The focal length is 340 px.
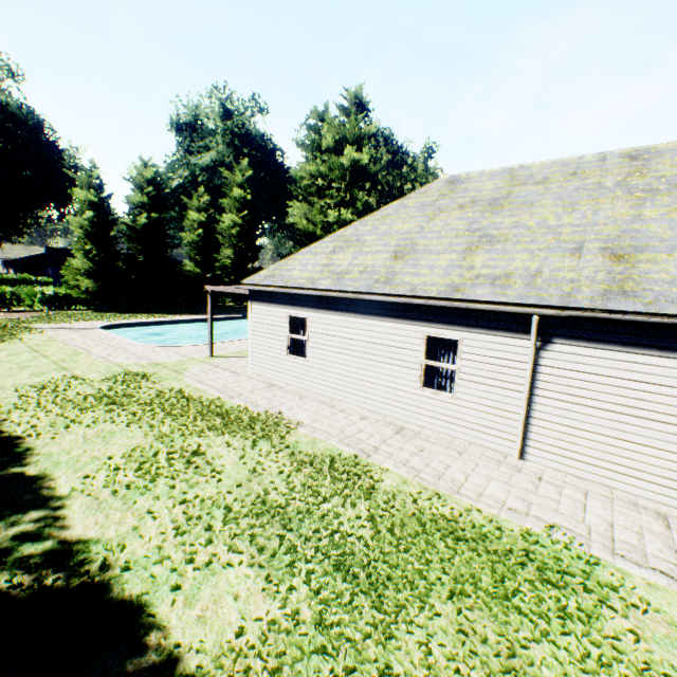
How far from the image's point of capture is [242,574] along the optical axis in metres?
4.29

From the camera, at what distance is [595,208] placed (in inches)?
329

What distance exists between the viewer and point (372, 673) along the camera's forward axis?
3.29 meters

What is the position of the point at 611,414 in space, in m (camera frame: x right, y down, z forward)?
(5.25, 1.45, 6.50)

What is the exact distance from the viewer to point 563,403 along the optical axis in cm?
698

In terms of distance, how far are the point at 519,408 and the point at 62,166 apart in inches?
2294

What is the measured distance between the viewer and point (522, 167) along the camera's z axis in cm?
1123

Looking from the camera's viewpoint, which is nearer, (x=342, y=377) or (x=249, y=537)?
(x=249, y=537)

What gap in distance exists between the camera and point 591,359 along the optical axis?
6609 mm

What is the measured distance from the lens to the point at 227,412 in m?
9.23

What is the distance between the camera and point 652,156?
9.07 metres

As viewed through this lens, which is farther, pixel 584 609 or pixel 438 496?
pixel 438 496

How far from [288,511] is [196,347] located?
13.6 meters

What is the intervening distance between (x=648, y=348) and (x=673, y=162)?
5.99m

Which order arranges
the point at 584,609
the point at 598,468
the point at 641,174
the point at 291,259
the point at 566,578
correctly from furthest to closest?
1. the point at 291,259
2. the point at 641,174
3. the point at 598,468
4. the point at 566,578
5. the point at 584,609

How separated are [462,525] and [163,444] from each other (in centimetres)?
619

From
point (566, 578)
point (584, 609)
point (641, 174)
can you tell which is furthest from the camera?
point (641, 174)

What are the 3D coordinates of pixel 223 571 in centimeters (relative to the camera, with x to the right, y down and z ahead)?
(-147, 298, 433)

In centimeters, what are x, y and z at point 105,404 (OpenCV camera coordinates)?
(-645, 183, 936)

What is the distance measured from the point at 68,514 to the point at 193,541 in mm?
2120

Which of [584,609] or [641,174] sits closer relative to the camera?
[584,609]

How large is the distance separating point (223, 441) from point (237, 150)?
4762 centimetres

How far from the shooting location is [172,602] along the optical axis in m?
3.85
